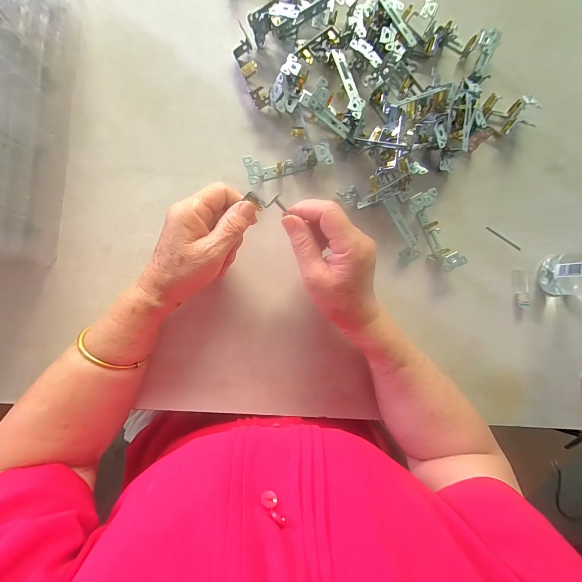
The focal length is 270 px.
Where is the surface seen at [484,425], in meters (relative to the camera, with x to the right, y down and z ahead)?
(0.218, 0.151, 0.310)

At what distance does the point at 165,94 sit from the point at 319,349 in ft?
1.191

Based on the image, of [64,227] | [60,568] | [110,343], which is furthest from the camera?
[64,227]

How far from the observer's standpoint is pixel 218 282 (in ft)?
1.094

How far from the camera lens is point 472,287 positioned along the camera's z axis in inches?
14.67

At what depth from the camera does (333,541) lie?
178 millimetres

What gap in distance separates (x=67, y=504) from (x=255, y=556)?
0.615 ft

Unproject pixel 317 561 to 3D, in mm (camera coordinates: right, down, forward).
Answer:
(17, 169, 171)

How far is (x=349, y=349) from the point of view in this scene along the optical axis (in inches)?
13.76

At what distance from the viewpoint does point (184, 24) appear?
1.118 ft

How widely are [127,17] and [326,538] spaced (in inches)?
21.94

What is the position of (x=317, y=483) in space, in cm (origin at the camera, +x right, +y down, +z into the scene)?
(1.9, 14.2, 20.4)

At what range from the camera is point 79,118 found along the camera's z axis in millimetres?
318

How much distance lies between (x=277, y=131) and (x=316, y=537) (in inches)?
15.87

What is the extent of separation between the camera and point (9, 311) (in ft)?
1.034

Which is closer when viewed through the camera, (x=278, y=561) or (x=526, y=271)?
(x=278, y=561)

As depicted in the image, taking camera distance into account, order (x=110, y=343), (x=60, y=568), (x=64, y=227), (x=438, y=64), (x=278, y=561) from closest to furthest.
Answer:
1. (x=278, y=561)
2. (x=60, y=568)
3. (x=110, y=343)
4. (x=64, y=227)
5. (x=438, y=64)

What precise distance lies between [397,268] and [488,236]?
0.451 feet

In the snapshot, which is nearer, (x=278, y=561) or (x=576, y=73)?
(x=278, y=561)

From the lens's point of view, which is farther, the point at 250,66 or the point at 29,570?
the point at 250,66

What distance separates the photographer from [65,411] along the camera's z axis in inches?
9.75

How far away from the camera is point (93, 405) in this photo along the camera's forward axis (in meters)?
0.262
